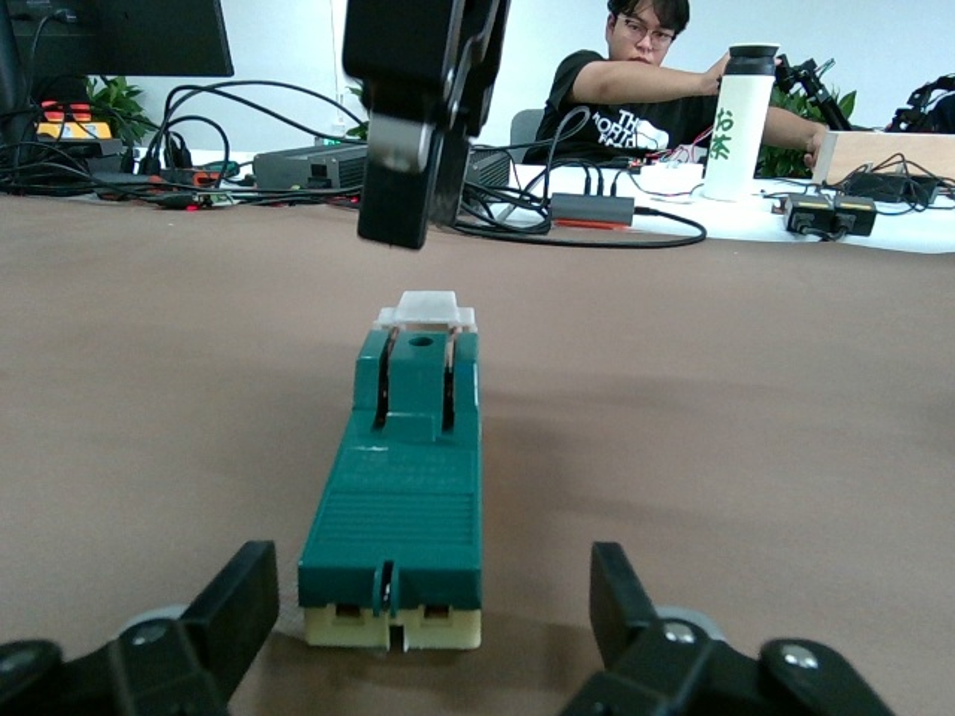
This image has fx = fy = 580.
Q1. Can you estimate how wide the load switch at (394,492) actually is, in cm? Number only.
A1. 4.4

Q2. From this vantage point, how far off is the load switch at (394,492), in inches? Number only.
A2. 6.3

